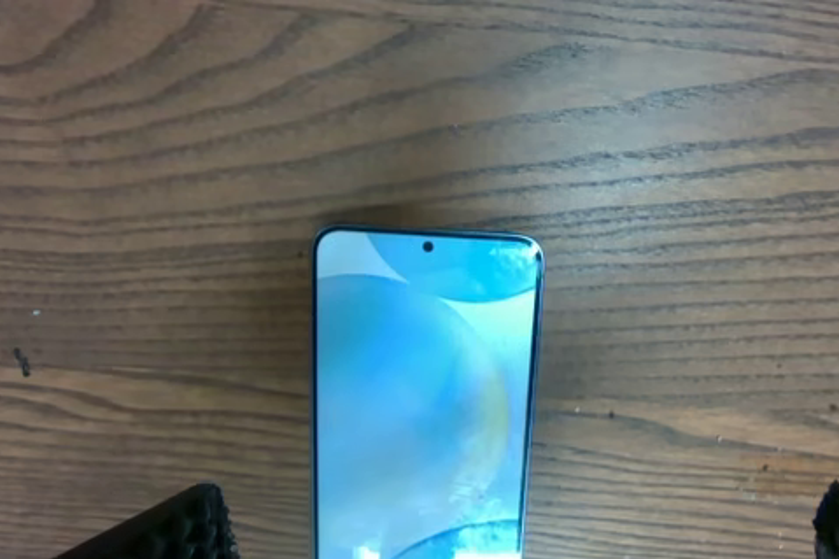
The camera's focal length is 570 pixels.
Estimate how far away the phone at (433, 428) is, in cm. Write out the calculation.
Real size: about 7.5 cm
Edge pixels: (312, 427), (529, 430)
Size in pixels = sqrt((529 - 312)^2 + (430 - 427)^2) = 217 px
Depth = focal length * real size / size in pixels = 570 * 7.5 / 217 = 19.7 cm
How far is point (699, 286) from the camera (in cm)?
20.1
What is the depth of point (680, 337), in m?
0.204
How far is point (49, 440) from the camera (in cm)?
20.3
